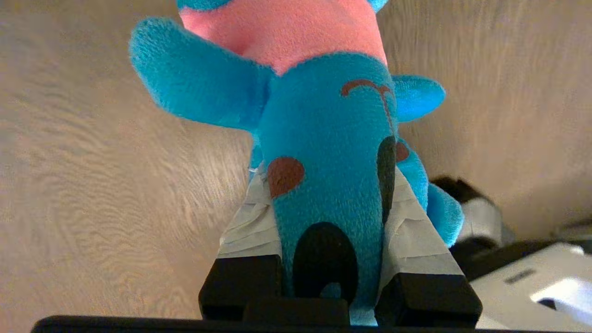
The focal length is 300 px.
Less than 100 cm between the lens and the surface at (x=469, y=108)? yes
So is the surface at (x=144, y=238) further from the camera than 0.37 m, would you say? yes
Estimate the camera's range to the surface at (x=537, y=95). approx. 76.3 cm
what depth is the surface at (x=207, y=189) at approx. 64.8 cm
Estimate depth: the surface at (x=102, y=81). approx. 49.0 cm
